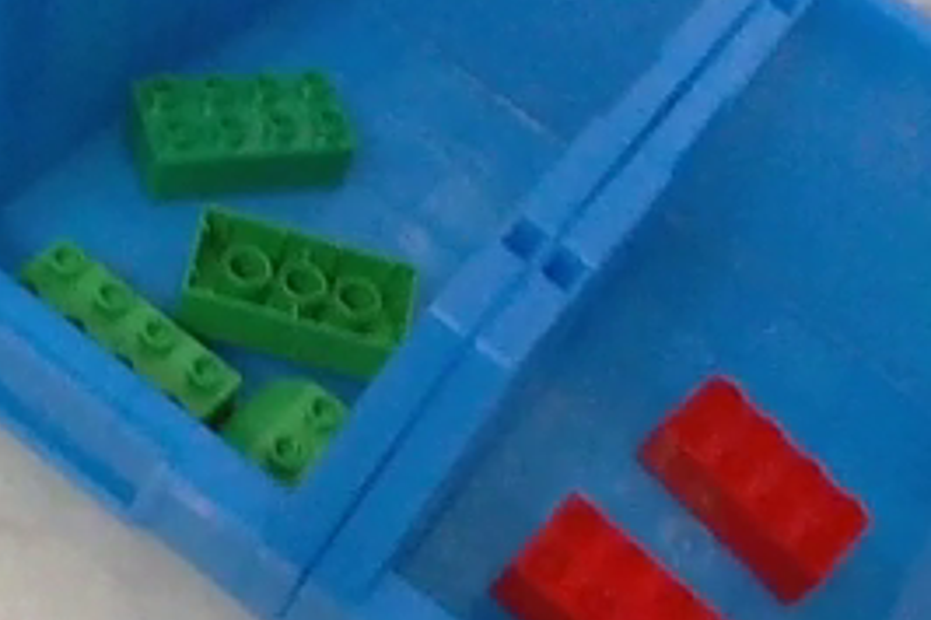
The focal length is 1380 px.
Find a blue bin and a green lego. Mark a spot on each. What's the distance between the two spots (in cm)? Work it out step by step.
Blue bin: pixel (670, 155), depth ≈ 32.8 cm
Green lego: pixel (267, 131), depth ≈ 41.3 cm
Offset across the image ≈ 10.8 cm
Depth offset = 41.3 - 32.8 = 8.5 cm
Distance = √(offset across the image² + depth offset²) = √(10.8² + 8.5²) = 13.7 cm
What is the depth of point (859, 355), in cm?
46.4
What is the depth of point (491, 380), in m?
0.28
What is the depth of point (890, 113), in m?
0.41
